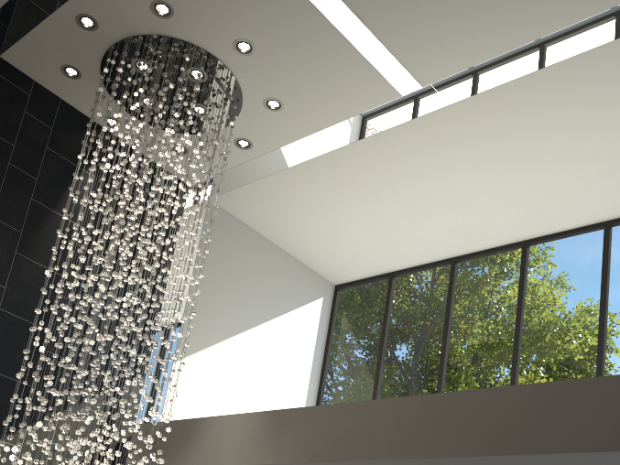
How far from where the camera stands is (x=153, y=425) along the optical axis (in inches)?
236

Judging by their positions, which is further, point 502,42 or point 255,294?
point 255,294

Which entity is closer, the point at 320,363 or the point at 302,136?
the point at 302,136

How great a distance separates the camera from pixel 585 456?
16.2 ft

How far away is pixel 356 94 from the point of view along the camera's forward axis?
7.27 metres

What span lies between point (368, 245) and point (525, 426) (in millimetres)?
4492

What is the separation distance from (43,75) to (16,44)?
40 cm

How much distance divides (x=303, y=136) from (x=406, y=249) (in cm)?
224

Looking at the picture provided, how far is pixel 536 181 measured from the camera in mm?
7971

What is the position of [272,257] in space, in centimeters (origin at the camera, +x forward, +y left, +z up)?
(970, 45, -31)

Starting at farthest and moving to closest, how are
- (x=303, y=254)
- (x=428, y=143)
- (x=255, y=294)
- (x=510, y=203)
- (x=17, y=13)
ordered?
1. (x=303, y=254)
2. (x=255, y=294)
3. (x=510, y=203)
4. (x=428, y=143)
5. (x=17, y=13)

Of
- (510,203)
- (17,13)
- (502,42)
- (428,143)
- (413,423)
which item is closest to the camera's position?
(413,423)

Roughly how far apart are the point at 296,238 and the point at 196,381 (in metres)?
2.22

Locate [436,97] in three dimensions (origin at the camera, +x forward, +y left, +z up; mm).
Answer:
(7161, -1054, 1094)

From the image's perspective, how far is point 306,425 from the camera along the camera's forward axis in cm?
648

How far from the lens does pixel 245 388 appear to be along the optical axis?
885 centimetres

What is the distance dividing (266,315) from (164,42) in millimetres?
3542

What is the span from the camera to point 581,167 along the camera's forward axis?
769 cm

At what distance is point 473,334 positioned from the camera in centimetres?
873

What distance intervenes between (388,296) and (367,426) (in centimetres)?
385

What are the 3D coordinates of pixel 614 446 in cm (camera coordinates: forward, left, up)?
(477, -185, -129)

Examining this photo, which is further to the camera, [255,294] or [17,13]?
[255,294]

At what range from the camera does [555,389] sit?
17.1ft
